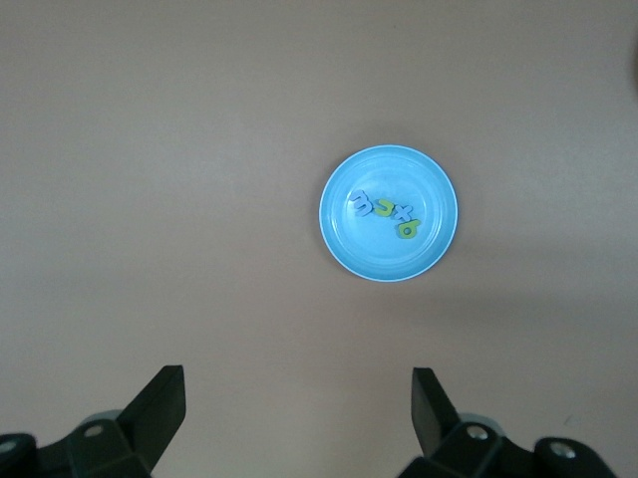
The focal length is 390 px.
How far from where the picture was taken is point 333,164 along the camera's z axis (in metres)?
0.587

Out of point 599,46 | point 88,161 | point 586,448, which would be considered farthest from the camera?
point 88,161

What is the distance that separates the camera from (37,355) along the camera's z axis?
663 millimetres

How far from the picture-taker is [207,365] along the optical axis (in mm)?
638

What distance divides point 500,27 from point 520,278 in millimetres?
366

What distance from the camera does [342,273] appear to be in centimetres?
60.3

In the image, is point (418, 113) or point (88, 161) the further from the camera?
point (88, 161)

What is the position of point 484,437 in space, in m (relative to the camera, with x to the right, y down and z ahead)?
(0.043, 0.052, 0.102)

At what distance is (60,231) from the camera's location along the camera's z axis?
63.5 centimetres

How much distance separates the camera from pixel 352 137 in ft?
1.905

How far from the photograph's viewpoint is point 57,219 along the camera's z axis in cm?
63.4

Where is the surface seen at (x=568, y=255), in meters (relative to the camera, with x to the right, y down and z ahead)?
(0.367, 0.018, 0.571)

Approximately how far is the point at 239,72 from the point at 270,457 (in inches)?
24.63

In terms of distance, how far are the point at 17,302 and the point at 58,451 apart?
0.715 m

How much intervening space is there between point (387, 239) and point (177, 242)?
332 mm

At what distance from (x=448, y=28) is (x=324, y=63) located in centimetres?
18.4

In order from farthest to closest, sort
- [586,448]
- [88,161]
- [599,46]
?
[88,161] → [599,46] → [586,448]

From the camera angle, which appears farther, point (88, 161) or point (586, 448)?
point (88, 161)

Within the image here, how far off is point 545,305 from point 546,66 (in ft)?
1.147

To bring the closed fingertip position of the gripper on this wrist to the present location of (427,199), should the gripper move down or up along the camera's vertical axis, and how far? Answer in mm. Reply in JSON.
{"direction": "up", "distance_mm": 127}

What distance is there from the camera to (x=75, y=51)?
0.602 m

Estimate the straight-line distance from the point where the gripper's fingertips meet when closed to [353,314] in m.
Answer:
0.451

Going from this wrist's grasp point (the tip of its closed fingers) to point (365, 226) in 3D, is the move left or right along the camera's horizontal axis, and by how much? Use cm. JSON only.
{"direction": "right", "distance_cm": 7.6}

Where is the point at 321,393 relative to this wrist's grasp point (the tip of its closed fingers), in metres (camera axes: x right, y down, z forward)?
(0.009, 0.183, 0.462)

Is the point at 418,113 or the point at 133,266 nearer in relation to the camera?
the point at 418,113

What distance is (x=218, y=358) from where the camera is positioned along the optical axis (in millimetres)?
635

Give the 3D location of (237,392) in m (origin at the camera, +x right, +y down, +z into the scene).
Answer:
(-0.140, 0.248, 0.639)
